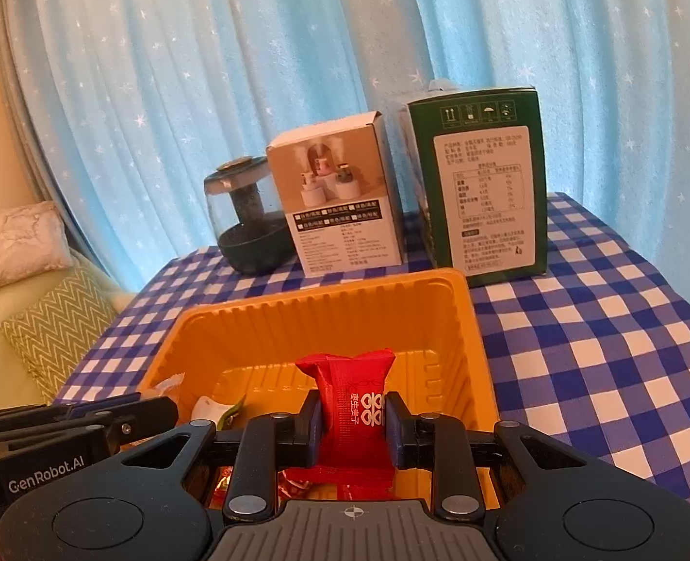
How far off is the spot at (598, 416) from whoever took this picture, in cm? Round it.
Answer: 21 centimeters
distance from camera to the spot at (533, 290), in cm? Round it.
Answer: 35 centimeters
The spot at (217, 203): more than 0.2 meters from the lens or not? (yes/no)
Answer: yes
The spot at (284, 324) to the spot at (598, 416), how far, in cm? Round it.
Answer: 28 centimeters
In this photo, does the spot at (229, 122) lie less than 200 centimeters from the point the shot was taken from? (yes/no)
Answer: yes
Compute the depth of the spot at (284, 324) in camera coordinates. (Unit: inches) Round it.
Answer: 13 inches
